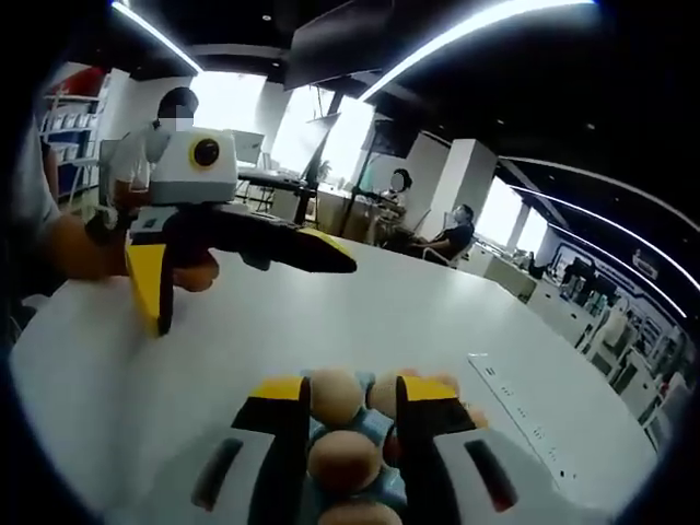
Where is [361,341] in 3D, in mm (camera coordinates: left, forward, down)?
(-10, 263, 83)

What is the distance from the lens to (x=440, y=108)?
2.976 metres

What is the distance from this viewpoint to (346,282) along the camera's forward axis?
39.8cm

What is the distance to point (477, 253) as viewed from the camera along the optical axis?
9.649ft

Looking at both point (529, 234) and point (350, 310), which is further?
point (529, 234)

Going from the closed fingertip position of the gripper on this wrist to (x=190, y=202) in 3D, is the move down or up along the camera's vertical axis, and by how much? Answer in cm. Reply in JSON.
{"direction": "up", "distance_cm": 10.9}

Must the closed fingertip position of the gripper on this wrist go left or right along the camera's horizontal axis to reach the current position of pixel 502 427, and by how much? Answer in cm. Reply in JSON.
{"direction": "right", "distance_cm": 15.6}

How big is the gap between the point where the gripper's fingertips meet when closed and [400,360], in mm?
140

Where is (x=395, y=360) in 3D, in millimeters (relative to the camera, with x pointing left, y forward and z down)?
(-48, 249, 102)

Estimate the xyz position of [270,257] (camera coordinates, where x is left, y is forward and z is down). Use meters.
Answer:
(0.061, 0.164, -0.010)

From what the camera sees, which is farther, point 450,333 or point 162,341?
point 450,333

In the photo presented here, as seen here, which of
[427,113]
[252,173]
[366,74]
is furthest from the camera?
[427,113]

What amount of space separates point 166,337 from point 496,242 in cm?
636.3

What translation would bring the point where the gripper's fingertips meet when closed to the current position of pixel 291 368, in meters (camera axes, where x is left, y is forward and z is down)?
(0.068, 0.065, 0.033)

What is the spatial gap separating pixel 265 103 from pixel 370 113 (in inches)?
79.81

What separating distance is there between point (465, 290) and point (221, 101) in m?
4.864

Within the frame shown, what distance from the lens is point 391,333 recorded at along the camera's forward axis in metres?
0.299

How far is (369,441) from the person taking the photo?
0.099 metres

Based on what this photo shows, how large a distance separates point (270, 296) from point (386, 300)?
0.637ft

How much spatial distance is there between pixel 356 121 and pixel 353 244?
13.455 ft

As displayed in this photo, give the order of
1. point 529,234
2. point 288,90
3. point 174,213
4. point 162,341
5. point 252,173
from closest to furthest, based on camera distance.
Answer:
point 174,213 < point 162,341 < point 252,173 < point 288,90 < point 529,234

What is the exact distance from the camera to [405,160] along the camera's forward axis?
4180 mm

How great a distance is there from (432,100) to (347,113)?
1.597 meters

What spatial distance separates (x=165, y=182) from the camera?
0.113 meters

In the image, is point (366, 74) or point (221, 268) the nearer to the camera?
point (221, 268)

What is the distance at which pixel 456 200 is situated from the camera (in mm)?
3670

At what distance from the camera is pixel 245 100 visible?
308.8 cm
